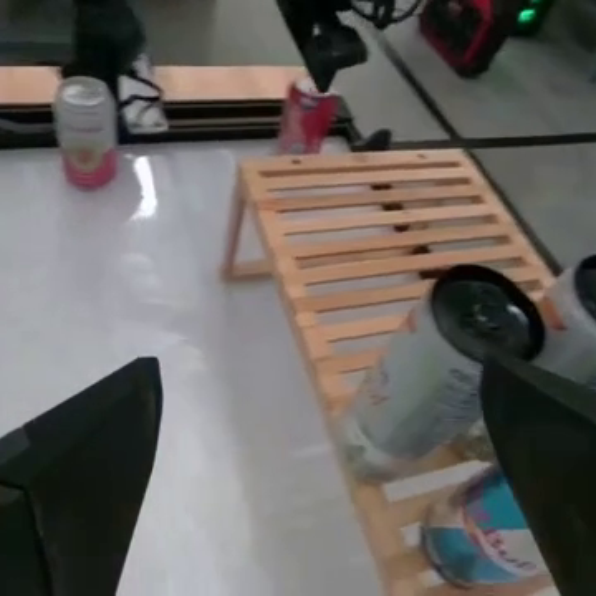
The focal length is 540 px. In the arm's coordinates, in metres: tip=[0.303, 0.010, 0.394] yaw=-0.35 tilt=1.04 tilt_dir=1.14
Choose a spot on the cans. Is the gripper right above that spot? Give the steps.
Cans: at (424, 378)
Spot straight below the gripper: below the image
Gap right in the image ≈ 0.076 m
Gap up in the image ≈ 0.070 m
Image right, in the arm's axes = (cos(yaw), sin(yaw)) = (cos(-0.35), sin(-0.35)) = (0.939, -0.343)
Image up, in the arm's axes = (-sin(yaw), cos(yaw)) = (0.343, 0.939)
Move = gap right · image right + gap up · image up = 0.076 · (0.939, -0.343) + 0.070 · (0.343, 0.939) = (0.095, 0.040) m
Target = tip + move = (0.303, 0.010) + (0.095, 0.040) = (0.398, 0.050) m
Distance to move = √(0.095² + 0.040²) = 0.103 m
Lined up (within 0.02 m)? 0.103 ≥ 0.02, so no
